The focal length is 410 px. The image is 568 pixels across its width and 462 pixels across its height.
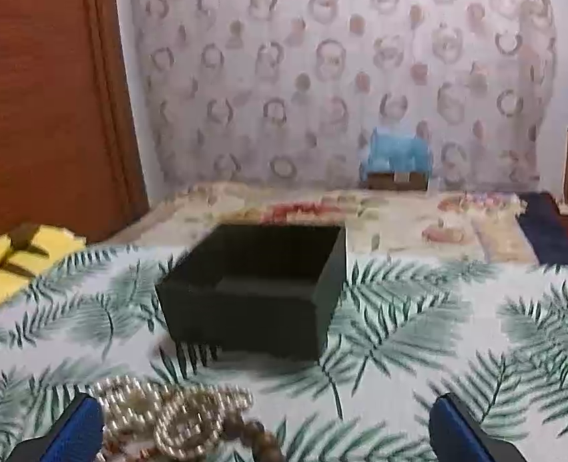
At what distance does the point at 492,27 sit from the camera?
1.728 metres

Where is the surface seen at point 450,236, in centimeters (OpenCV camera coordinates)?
(48.6, 0.7, 113.8)

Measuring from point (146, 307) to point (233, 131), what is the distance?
201.3 cm

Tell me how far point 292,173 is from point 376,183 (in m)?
0.524

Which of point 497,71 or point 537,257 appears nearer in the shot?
point 537,257

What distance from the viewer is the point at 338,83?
6.802 feet

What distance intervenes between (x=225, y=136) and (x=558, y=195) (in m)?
1.938

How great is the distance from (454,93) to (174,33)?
61.30 inches

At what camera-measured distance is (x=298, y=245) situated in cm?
38.9

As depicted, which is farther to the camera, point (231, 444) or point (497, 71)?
point (497, 71)

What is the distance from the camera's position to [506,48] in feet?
5.721

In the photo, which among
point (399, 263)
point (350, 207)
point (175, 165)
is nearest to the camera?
point (399, 263)

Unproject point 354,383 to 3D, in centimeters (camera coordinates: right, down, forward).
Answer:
(4.9, 10.3, 26.4)

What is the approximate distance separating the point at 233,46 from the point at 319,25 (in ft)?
1.571

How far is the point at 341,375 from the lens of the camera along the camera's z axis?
0.272 meters

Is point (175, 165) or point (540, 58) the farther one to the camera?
point (175, 165)

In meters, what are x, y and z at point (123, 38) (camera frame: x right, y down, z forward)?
(-0.935, -1.190, 2.154)

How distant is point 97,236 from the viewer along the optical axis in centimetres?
131.9

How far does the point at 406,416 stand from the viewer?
0.229 metres

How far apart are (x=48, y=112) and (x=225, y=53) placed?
50.24 inches

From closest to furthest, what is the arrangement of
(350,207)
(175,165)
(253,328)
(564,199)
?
(253,328)
(350,207)
(564,199)
(175,165)

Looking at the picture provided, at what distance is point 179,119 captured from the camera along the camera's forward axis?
91.45 inches

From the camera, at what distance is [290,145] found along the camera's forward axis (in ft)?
7.372
